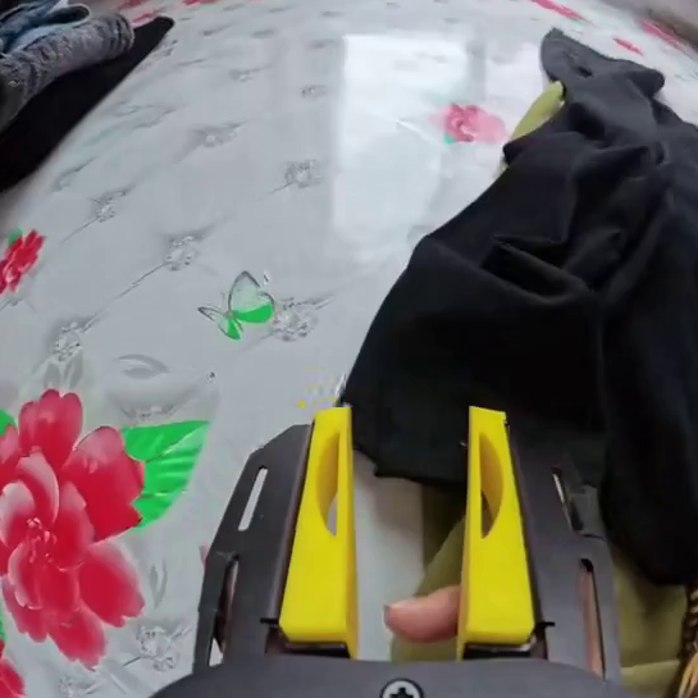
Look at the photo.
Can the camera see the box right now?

No

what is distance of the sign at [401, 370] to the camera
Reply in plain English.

No sign in view, so I can't say.

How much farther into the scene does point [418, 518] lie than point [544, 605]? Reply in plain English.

Depth-wise, point [418, 518] exceeds point [544, 605] by 12.1 cm.

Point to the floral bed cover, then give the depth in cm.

[197, 177], 27.4 cm

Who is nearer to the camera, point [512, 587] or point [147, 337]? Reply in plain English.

In the comparison between point [512, 587] and point [147, 337], the closer to the camera is point [512, 587].

